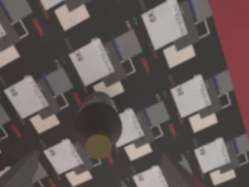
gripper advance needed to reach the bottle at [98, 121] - 8.8 cm.
